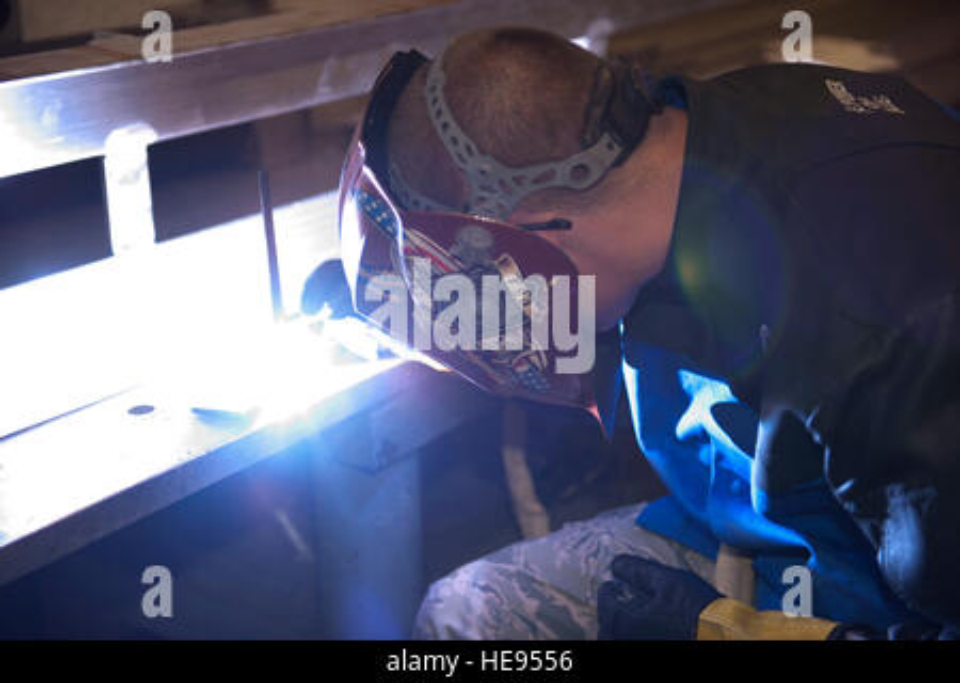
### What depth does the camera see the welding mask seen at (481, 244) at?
Approximately 124 centimeters.

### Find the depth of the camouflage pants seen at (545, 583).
Its depth is about 154 centimeters.

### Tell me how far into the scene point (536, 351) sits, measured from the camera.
The depth is 130 centimeters.

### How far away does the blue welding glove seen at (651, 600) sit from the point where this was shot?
About 144 centimeters from the camera.

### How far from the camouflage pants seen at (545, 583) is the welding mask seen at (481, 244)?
They're about 43 centimeters apart.

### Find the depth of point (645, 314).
134 centimeters or so.

